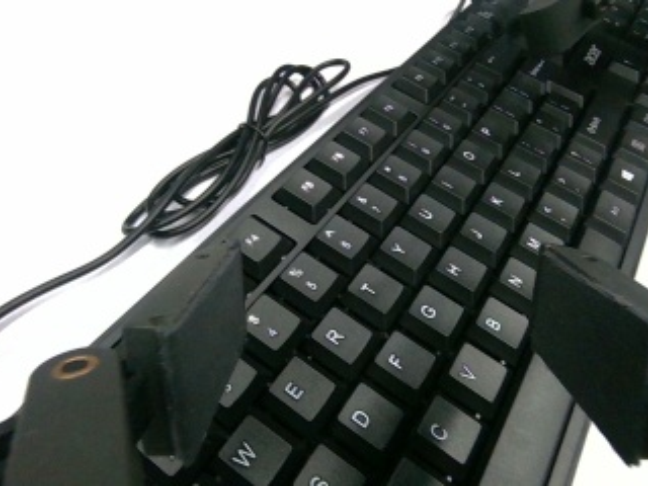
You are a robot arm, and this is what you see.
the spot at (118,45) depth estimate (cm) ... 24
depth of the black keyboard located at (448,252) (cm) ... 15
camera range to the spot at (444,369) (cm) ... 13
measured depth of the spot at (428,152) (cm) ... 17
